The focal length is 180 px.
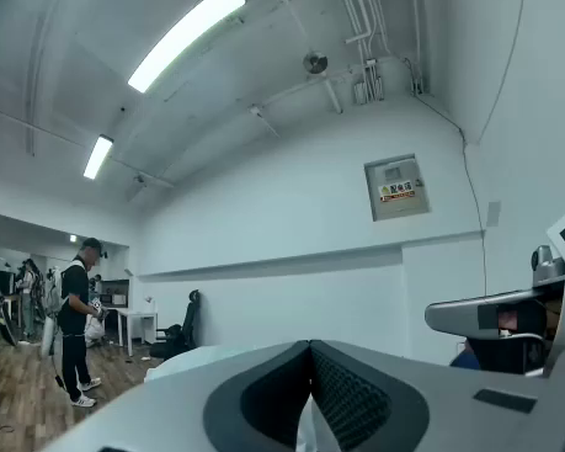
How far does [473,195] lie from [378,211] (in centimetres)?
80.0

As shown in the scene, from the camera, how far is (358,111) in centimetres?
178.3

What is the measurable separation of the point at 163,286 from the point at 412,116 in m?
4.219

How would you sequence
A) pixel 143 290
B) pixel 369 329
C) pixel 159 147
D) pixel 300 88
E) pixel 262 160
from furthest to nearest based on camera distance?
pixel 143 290
pixel 159 147
pixel 262 160
pixel 300 88
pixel 369 329

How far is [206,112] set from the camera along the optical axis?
2195 millimetres

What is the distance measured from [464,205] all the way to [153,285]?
4561 millimetres

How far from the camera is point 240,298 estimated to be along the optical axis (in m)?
1.998

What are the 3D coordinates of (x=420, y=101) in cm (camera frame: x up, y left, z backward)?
(135.0, -136.1, -147.3)

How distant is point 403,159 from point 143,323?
4792mm

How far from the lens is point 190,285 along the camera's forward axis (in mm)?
2522

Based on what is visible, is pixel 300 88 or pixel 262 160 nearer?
pixel 300 88

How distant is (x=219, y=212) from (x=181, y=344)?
66.82 inches

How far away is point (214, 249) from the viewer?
221.6 centimetres

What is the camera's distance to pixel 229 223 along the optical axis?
86.68 inches

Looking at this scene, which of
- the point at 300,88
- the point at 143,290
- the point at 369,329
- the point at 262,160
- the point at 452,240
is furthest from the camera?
the point at 143,290

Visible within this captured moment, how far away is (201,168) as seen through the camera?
2.898m

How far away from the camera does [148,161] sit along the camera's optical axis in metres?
2.845

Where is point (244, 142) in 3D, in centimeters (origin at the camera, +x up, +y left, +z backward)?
(113.6, 52.3, -246.7)

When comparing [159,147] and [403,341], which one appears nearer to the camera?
[403,341]

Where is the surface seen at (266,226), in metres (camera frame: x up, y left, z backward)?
(0.002, 0.164, -1.907)

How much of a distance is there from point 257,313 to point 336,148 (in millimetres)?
1883

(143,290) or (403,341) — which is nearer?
(403,341)

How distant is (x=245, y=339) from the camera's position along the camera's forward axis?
1.815m
